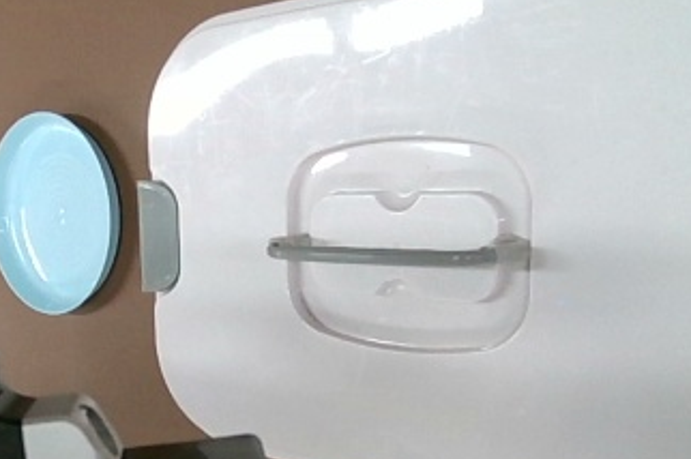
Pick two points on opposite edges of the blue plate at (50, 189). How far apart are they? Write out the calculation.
Real size ~ 18.4 cm
Opposite edges: (53, 114), (53, 314)
Size in pixels = 314 - 114 = 200 px
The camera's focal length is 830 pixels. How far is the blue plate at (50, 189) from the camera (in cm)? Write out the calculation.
Distance = focal length * real size / size in pixels = 830 * 18.4 / 200 = 76.4 cm
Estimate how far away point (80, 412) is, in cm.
13.9
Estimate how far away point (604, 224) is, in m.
0.327
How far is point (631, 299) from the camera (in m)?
0.324
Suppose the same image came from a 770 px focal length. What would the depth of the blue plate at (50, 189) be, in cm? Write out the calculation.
Distance = focal length * real size / size in pixels = 770 * 18.4 / 200 = 70.8 cm
